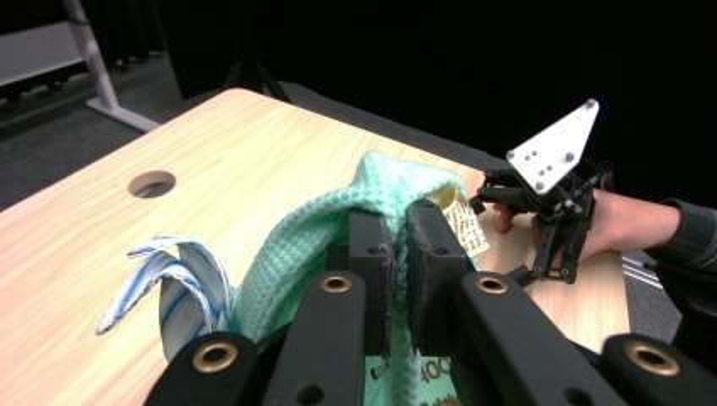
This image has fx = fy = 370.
Relative to the camera, the point at (x=628, y=246) sits at a depth of 36.0 centimetres.
The point at (x=572, y=323) appears at a camera distance of 34.7 centimetres.
The distance between the lens and the point at (x=139, y=197) is 40.7 centimetres.
The segment joining the point at (x=139, y=197) and the point at (x=591, y=340) has a length of 48.4 centimetres.
Given the point at (x=124, y=190) and the point at (x=234, y=80), the farther one from the lens is the point at (x=234, y=80).
Comparing the point at (x=391, y=210) and the point at (x=591, y=340), the smaller distance from the camera belongs to the point at (x=391, y=210).
The segment joining the point at (x=391, y=210) and the point at (x=124, y=190) has a length of 41.3 centimetres.
